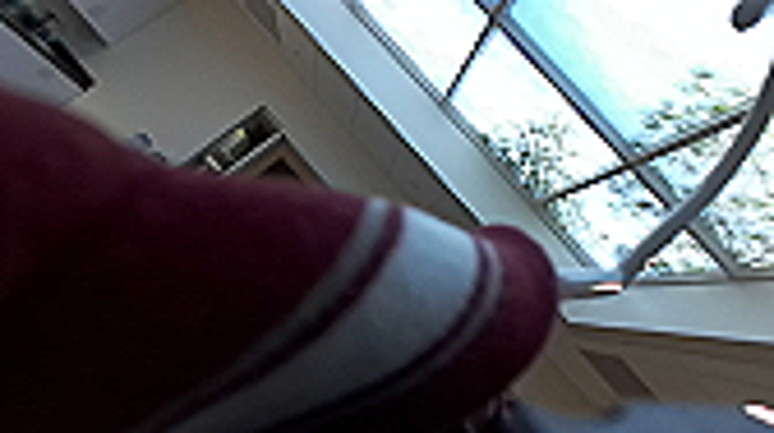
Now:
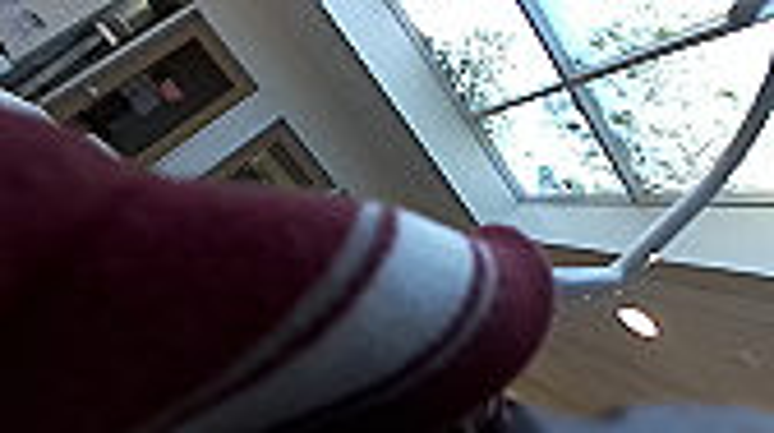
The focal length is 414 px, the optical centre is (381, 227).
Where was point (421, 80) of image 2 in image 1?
[483, 174]
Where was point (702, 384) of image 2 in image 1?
out of view
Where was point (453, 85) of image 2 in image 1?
[516, 176]
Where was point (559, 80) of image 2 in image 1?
[620, 162]
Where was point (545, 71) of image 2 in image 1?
[605, 155]
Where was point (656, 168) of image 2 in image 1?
[748, 241]
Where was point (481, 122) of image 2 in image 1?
[549, 208]
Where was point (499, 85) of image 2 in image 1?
[562, 172]
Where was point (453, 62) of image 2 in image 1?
[513, 155]
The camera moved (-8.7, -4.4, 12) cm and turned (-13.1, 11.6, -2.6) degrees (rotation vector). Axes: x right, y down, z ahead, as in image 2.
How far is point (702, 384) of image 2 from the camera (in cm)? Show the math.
In image 1: out of view, so can't triangulate
Depth by eye ≈ 234.2 cm
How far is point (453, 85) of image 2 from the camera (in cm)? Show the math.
In image 1: (516, 176)
Lens distortion: small
Corrected for the turn = (516, 176) rotated by (13.1, -11.6, 2.6) degrees = (437, 84)
Disparity in x = 437 − 453 = -16 px
Pixels from centre = 437 − 381 = 56 px
Depth = (focal length × move right − pixels from centre × move ahead) / disparity = (414 × (-8.7) − 56 × 12) / (-16) = (-3601.8 − 672) / (-16) = -4273.8 / (-16) = 267.1 cm
